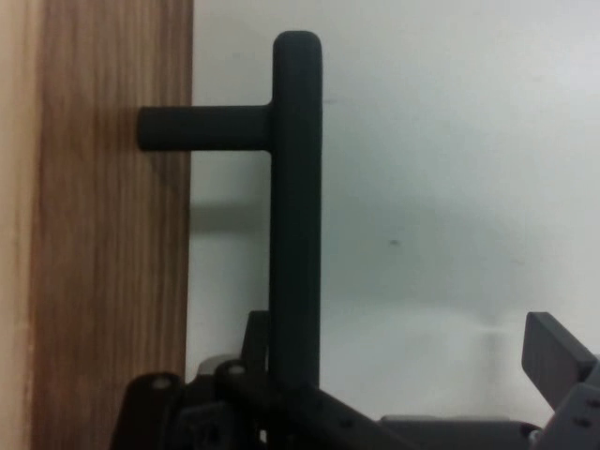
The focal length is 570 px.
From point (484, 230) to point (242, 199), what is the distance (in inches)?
3.94

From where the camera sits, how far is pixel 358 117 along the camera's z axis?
0.791 feet

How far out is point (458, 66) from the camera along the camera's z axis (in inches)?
9.34

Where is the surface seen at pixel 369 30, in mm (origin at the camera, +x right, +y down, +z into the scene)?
(30, -83, 244)

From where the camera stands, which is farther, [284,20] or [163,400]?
[284,20]

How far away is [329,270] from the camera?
23.6 centimetres

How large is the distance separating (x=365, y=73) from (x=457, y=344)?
0.119 metres

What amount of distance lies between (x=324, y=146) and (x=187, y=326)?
9.5cm

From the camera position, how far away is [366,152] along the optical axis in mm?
239

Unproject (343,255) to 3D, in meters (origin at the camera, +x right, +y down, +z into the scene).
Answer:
(0.018, 0.013, 0.236)

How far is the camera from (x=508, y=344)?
22.5 cm

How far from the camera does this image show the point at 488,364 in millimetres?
225

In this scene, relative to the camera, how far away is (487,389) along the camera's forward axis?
0.224m

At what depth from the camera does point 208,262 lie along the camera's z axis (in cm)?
23.8

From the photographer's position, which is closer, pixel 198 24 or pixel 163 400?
pixel 163 400

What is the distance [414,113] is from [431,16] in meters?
0.042

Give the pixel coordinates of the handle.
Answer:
[295, 187]
